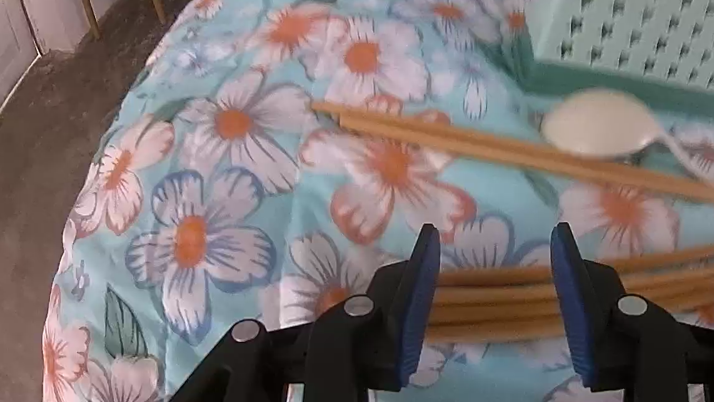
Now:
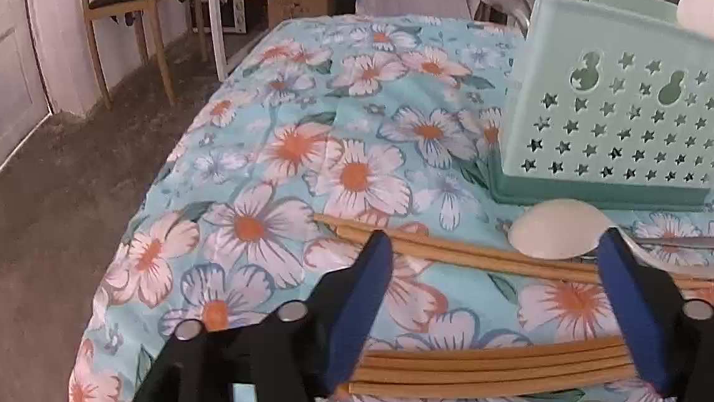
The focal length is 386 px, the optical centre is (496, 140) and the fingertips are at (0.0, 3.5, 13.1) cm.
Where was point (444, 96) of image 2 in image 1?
out of view
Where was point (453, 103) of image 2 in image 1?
out of view
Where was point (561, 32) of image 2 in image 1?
out of view
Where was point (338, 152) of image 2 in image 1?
[342, 31]
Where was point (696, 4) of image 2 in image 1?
out of view
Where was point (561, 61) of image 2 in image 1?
out of view
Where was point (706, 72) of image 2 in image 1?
out of view
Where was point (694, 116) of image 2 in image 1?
out of view
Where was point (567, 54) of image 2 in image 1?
out of view
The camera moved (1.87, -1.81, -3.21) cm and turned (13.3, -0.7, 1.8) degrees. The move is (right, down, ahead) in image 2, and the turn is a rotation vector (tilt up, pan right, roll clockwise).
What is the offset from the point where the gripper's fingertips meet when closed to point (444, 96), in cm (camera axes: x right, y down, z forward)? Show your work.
In image 1: out of view, so can't triangulate
Depth by eye ≈ 31.4 cm
Right of the camera = (x − centre x) × depth ÷ focal length = (444 − 496) × 31.4 ÷ 386 = -4.2 cm
Down from the camera = (y − centre y) × depth ÷ focal length = (96 − 140) × 31.4 ÷ 386 = -3.6 cm
Offset = (right, down, depth) − fingertips = (-4.2, -3.6, 31.4) − (0.0, 3.5, 13.1) = (-4.2, -7.1, 18.3) cm
Would the fingertips close on that exact spot? no
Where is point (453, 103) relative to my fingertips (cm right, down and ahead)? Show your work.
In image 1: out of view, so can't triangulate
Depth by eye ≈ 30.9 cm
Right of the camera = (x − centre x) × depth ÷ focal length = (453 − 496) × 30.9 ÷ 386 = -3.4 cm
Down from the camera = (y − centre y) × depth ÷ focal length = (103 − 140) × 30.9 ÷ 386 = -3.0 cm
Offset = (right, down, depth) − fingertips = (-3.4, -3.0, 30.9) − (0.0, 3.5, 13.1) = (-3.4, -6.5, 17.8) cm
Would the fingertips close on that exact spot? no
